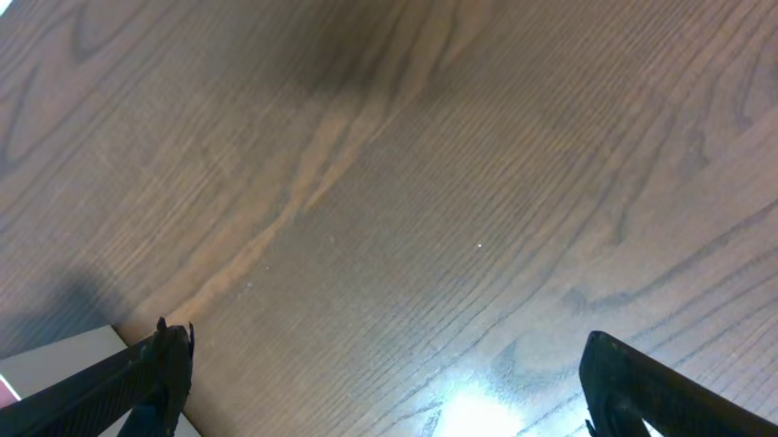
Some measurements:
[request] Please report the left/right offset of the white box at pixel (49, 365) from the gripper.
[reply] left by 24.5 cm
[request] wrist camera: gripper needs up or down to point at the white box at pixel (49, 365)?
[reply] down
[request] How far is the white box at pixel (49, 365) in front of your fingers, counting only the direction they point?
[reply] 13.9 cm
